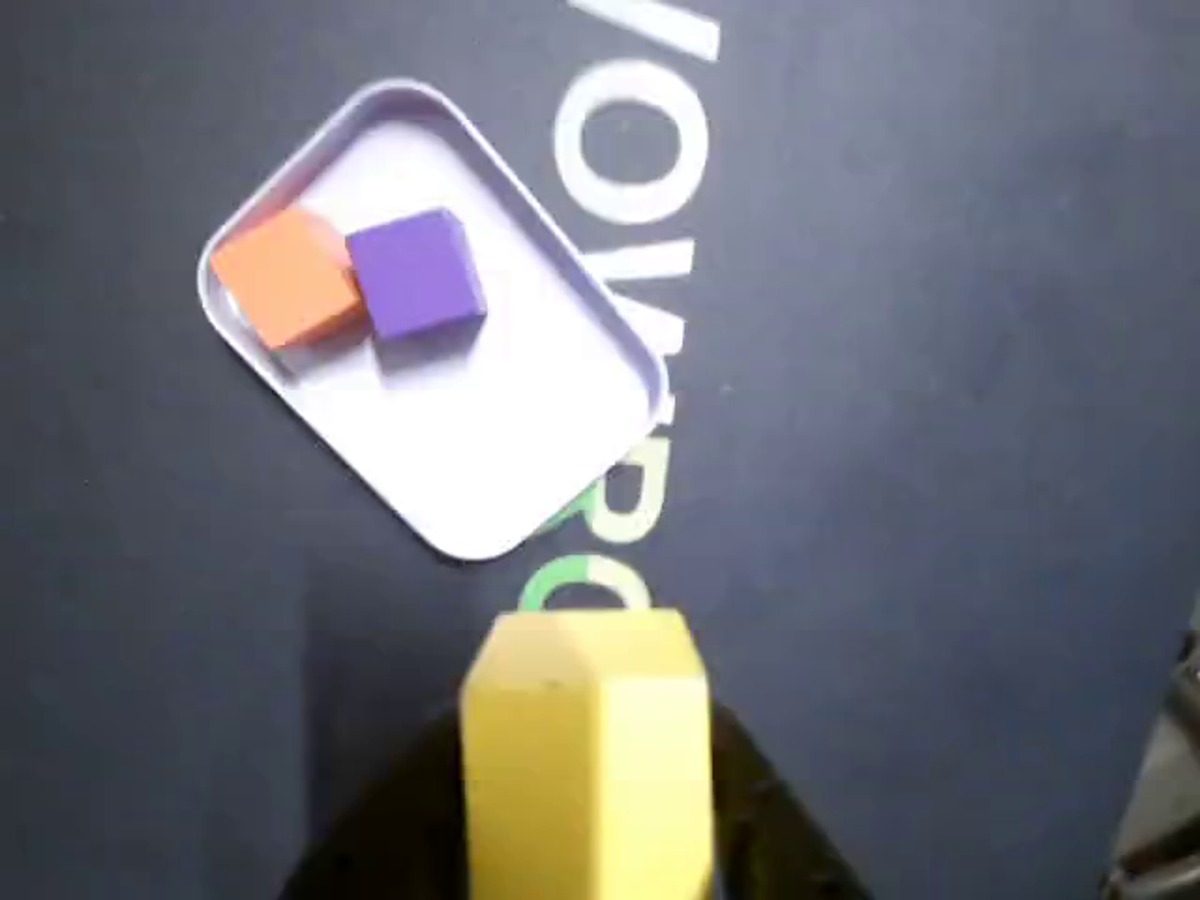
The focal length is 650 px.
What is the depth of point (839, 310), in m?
0.189
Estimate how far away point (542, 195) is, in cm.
17.8
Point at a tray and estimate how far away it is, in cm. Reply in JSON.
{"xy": [471, 441], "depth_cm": 19.1}
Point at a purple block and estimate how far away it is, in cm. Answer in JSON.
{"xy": [417, 272], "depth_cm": 15.7}
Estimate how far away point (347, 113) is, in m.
0.160
